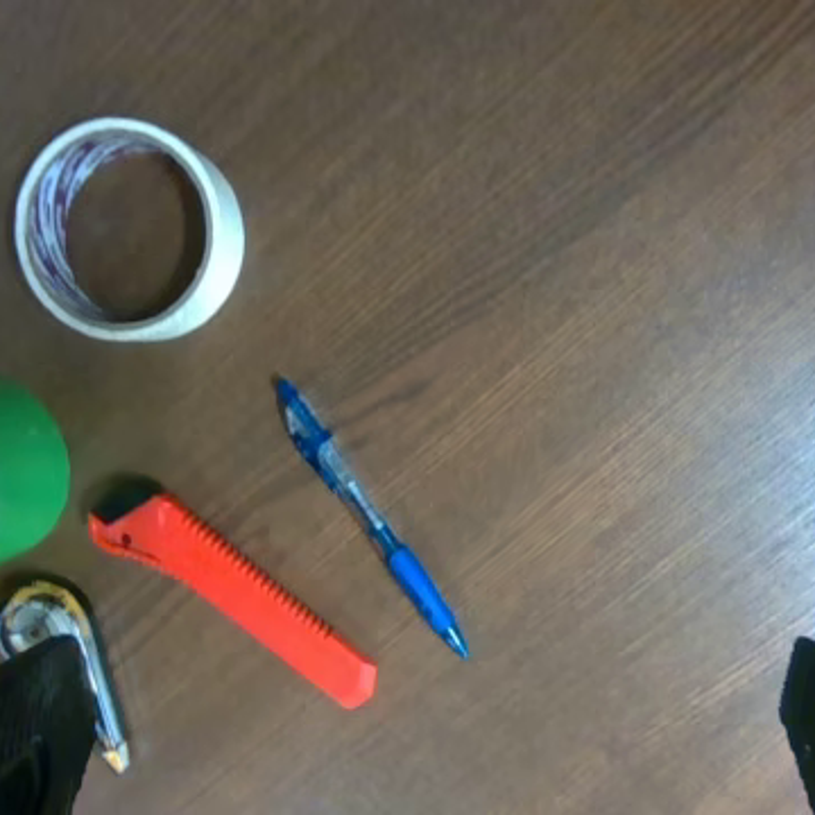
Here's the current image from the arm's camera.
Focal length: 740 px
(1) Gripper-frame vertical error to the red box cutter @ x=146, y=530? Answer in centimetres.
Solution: In the gripper frame, the vertical correction needed to align with the red box cutter @ x=146, y=530 is 11.1 centimetres down.
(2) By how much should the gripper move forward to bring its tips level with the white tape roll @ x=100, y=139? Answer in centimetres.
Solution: Around 25.0 centimetres to go.
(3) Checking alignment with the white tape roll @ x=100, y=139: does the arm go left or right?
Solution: I'm going with left.
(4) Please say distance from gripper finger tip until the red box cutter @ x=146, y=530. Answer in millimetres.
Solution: 261 millimetres from the fingertips.
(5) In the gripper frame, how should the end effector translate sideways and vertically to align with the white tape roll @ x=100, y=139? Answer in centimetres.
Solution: The gripper should go 14.5 centimetres to the left and 4.6 centimetres up.
